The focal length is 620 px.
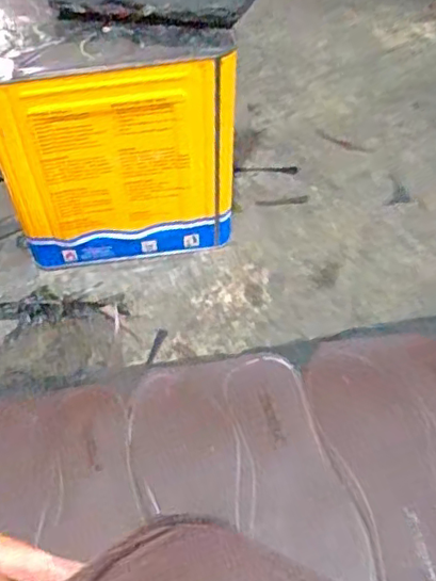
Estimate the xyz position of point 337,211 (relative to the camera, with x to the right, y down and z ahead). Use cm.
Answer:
(14.2, -9.6, 75.3)

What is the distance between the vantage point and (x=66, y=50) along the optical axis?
524 mm

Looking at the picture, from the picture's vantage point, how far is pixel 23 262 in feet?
2.35

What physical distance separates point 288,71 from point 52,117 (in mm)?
468

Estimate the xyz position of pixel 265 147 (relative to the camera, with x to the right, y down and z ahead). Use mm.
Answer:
(62, -190, 814)

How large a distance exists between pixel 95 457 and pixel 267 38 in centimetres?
66.3

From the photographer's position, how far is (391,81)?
87.2 cm

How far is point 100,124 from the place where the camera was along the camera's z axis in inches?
21.09

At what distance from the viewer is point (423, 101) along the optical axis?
85.3cm

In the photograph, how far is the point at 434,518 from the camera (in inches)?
20.71

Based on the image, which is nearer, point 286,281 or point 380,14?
point 286,281

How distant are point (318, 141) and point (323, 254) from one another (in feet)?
0.62

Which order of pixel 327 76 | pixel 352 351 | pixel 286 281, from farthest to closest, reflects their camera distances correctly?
pixel 327 76
pixel 286 281
pixel 352 351

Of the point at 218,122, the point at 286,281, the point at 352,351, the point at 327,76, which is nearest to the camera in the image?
the point at 218,122

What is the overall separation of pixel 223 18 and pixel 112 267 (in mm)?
299

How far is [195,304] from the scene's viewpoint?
2.213 feet

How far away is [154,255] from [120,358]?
13.3cm

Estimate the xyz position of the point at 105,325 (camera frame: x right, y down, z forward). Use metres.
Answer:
(-0.123, 0.037, 0.661)

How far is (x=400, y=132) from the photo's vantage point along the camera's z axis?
2.688 feet

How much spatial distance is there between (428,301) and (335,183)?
7.59 inches

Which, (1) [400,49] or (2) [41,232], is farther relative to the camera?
(1) [400,49]

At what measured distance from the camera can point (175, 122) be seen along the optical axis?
546mm
